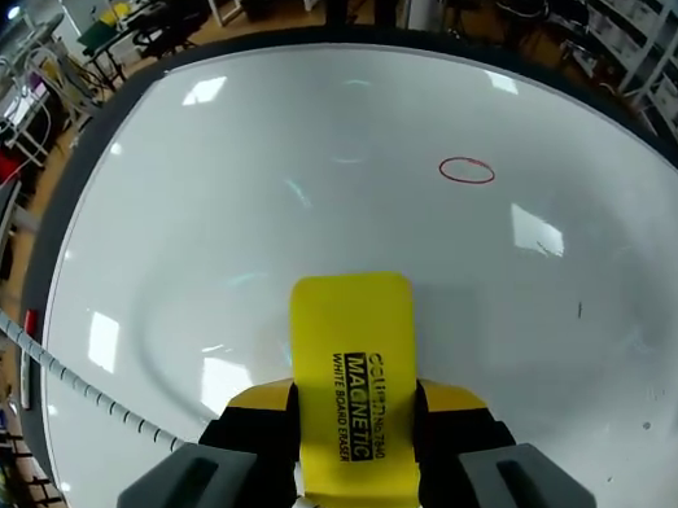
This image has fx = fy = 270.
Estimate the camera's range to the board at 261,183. 16.3 cm
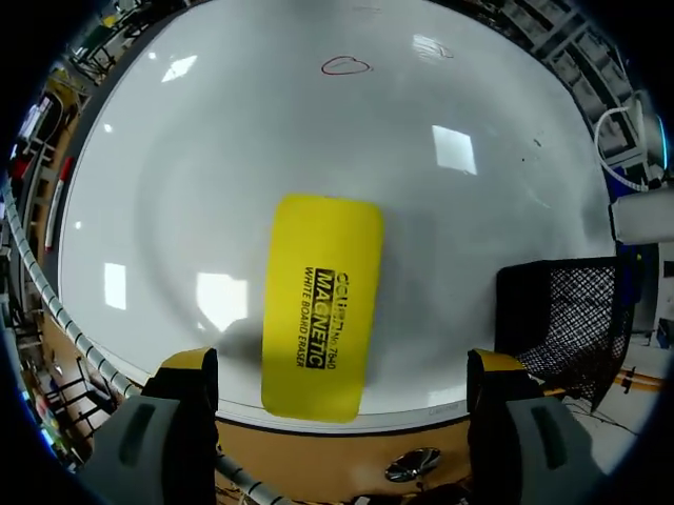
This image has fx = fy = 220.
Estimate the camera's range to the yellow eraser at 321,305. 9.4 cm
